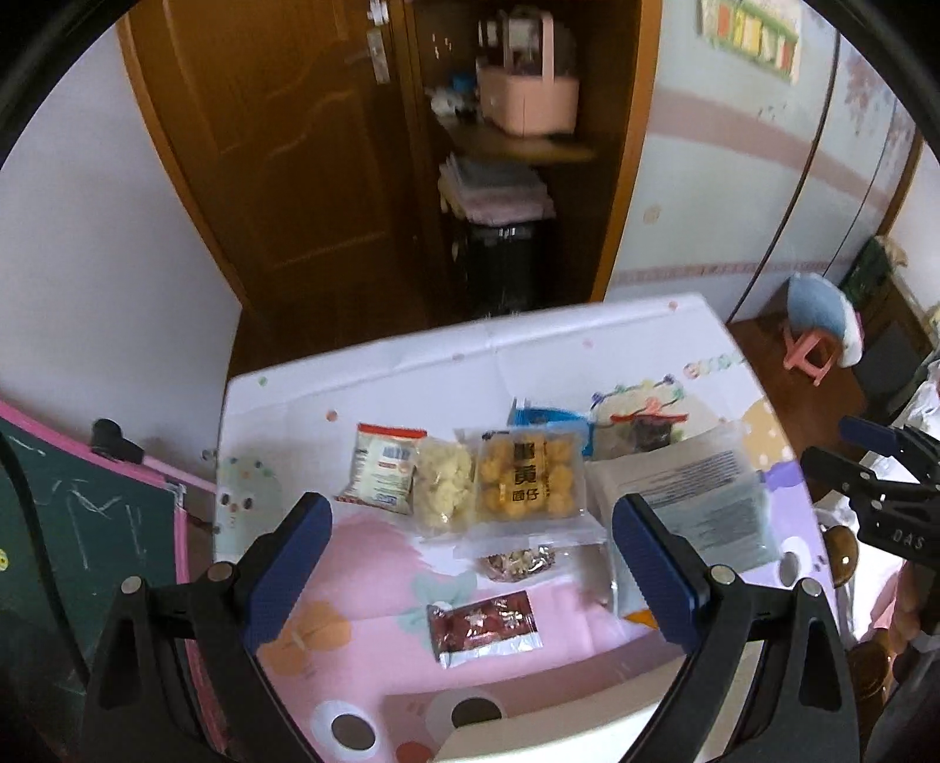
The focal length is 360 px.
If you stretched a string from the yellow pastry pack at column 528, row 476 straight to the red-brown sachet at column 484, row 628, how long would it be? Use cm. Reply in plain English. The distance of the yellow pastry pack at column 528, row 476 from the red-brown sachet at column 484, row 628 is about 12.9 cm.
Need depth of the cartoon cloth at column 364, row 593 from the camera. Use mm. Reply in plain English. The estimated depth of the cartoon cloth at column 364, row 593 from the camera is 272 mm.
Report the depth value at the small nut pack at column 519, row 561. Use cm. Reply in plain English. From the lens, the small nut pack at column 519, row 561 is about 25.7 cm away.
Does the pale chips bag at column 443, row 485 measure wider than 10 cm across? no
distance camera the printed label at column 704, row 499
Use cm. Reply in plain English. From the viewpoint of this photo, the printed label at column 704, row 499 is 22.9 cm away.
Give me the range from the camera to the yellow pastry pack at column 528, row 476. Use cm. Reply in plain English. The yellow pastry pack at column 528, row 476 sits 26.4 cm from the camera.
